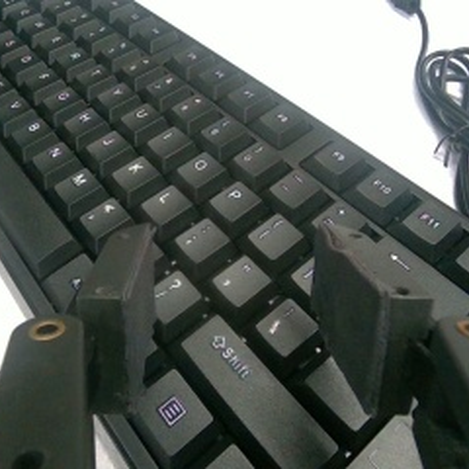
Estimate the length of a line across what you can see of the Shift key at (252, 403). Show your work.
Physical size ≈ 1.6 cm
Opposite edges: (229, 425), (277, 381)
Apparent size = √((277 − 229)² + (425 − 381)²) = 65 px
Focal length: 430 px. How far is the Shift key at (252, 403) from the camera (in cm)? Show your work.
Distance = focal length × physical size / apparent size = 430 × 1.6 / 65 = 10.6 cm
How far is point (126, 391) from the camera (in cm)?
7.3
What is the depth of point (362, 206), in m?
0.143
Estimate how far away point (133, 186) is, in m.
0.151
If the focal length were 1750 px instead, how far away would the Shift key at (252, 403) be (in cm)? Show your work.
Distance = focal length × physical size / apparent size = 1750 × 1.6 / 65 = 43.1 cm
